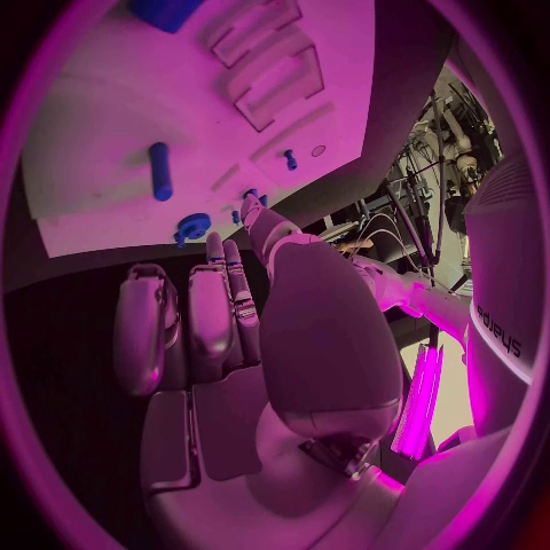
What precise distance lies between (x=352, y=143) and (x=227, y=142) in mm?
201

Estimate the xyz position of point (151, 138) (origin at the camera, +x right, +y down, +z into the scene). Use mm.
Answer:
(-97, -89, 84)

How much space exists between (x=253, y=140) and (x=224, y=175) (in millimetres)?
56

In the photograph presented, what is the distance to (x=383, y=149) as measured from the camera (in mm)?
233

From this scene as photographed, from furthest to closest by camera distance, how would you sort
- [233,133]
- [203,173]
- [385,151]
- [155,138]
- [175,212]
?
[385,151] → [175,212] → [203,173] → [233,133] → [155,138]

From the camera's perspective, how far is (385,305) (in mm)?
314

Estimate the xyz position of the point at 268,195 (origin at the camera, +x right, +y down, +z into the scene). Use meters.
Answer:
(-0.004, -0.117, 0.270)

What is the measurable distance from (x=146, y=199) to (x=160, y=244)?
0.142m

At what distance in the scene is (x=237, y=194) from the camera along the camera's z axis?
0.225 metres

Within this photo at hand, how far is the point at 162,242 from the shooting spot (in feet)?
0.820

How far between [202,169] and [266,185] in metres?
0.111

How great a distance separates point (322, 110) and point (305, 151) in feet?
0.192

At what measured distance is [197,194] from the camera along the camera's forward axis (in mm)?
189

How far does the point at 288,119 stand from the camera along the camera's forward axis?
0.431ft

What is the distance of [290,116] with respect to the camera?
12.7cm

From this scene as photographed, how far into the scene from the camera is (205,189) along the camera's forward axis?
188 millimetres

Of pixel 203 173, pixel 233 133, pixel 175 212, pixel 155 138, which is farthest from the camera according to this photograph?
pixel 175 212

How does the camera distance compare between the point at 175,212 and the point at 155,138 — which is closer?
the point at 155,138

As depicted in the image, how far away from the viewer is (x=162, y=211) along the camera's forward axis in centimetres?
17.8

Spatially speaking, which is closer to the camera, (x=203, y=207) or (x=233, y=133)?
(x=233, y=133)

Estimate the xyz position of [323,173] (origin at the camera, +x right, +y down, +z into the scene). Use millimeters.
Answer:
(103, -158, 266)

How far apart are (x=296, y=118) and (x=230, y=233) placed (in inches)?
11.47

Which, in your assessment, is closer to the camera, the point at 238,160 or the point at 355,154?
the point at 238,160
